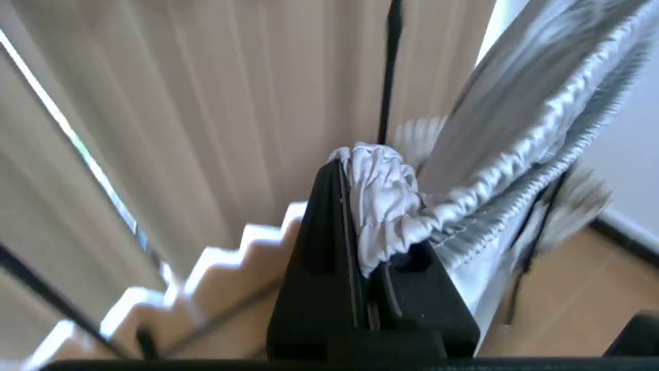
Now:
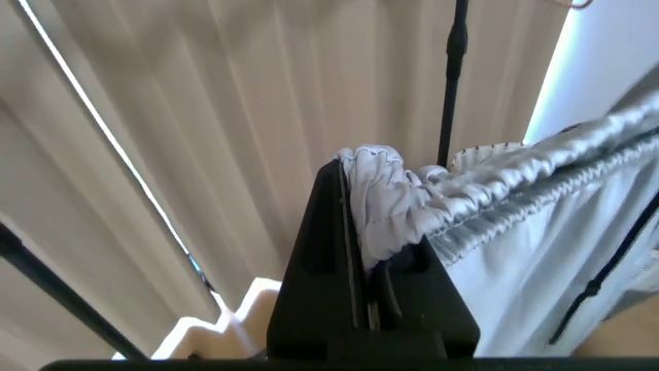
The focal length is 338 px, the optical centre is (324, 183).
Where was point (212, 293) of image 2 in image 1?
[160, 266]
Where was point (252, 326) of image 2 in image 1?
[202, 298]
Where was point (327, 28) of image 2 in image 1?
[276, 3]
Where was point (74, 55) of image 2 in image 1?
[0, 7]
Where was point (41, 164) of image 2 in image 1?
out of view
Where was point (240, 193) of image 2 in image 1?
[188, 164]
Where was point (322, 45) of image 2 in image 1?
[271, 20]
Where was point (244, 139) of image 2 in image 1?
[192, 110]
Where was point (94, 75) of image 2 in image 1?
[26, 32]
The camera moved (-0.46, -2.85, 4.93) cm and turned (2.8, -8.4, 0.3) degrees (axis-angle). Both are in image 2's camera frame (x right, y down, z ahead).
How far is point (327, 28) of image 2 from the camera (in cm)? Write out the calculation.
Match in image 1: (276, 3)
Lens distortion: small
Corrected for the turn = (276, 3) rotated by (-2.8, 8.4, -0.3) degrees = (326, 25)
Shift in y = 25 − 28 = -3 px, too small to triangulate
Estimated depth ≈ 74.7 cm
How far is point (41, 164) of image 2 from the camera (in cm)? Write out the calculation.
Match in image 1: out of view, so can't triangulate
Estimated depth ≈ 63.8 cm
